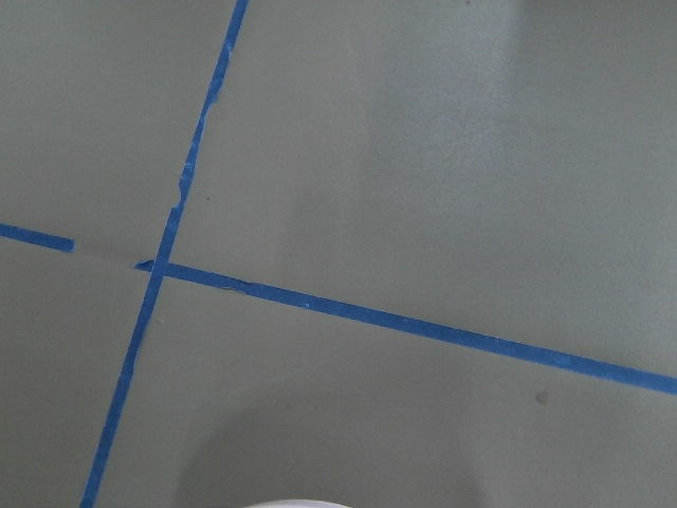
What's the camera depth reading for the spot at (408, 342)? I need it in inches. 12.7 in
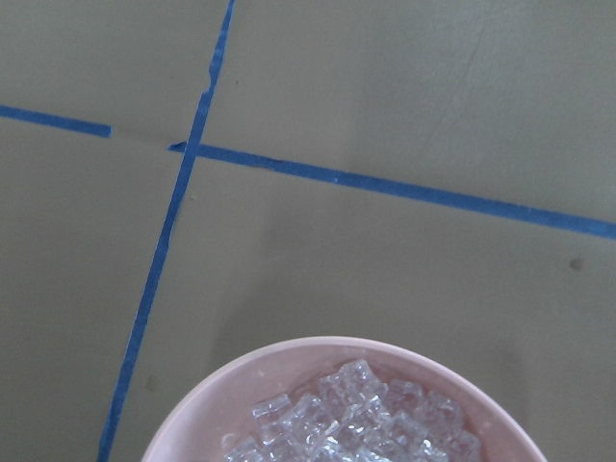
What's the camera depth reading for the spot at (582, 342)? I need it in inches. 10.6 in
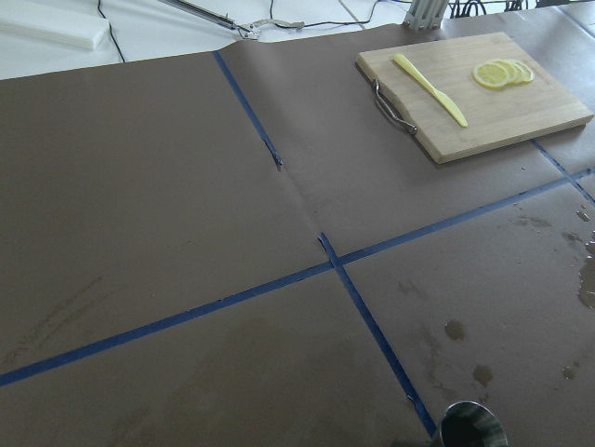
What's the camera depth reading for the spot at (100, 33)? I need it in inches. 31.0 in
